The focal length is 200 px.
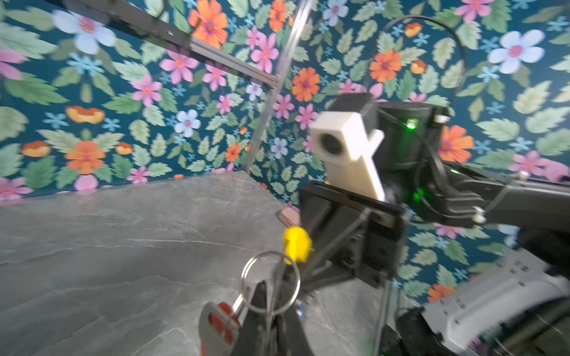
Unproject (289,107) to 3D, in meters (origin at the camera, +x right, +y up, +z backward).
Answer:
(0.066, 0.290, -0.846)

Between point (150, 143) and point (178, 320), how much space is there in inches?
17.97

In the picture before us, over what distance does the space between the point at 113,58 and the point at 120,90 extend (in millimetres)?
65

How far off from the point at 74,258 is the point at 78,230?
0.07 metres

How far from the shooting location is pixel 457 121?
555 mm

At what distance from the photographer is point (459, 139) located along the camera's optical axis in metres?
0.56

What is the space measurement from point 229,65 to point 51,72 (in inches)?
15.86

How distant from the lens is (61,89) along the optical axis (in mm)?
402

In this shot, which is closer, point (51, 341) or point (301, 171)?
point (51, 341)

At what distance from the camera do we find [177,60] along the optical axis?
534mm

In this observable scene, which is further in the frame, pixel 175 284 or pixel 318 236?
pixel 175 284

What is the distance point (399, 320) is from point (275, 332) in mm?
508

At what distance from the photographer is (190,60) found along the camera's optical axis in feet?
1.83

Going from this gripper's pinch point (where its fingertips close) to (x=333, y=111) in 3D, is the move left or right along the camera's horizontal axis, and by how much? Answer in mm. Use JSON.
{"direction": "right", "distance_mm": 44}

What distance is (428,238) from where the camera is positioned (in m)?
0.62

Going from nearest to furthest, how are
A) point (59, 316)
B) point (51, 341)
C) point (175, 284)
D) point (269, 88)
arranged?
1. point (51, 341)
2. point (59, 316)
3. point (175, 284)
4. point (269, 88)

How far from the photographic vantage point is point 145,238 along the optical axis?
1.501ft

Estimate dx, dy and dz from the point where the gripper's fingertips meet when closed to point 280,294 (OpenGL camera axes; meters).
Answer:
(0.004, 0.006, 0.011)

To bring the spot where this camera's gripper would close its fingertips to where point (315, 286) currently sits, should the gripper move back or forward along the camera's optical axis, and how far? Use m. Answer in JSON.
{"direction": "forward", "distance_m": 0.060}

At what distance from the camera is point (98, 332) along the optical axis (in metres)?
0.30

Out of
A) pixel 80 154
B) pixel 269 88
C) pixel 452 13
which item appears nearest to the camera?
pixel 80 154

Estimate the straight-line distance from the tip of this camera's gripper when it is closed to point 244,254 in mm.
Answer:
468

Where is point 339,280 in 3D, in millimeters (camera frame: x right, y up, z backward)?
(57, -81, -171)

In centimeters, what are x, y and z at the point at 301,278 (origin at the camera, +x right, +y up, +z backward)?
(2.0, -6.5, -14.2)

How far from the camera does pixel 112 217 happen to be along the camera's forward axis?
0.47 m

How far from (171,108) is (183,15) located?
0.22m

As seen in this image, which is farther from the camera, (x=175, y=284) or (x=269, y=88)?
(x=269, y=88)
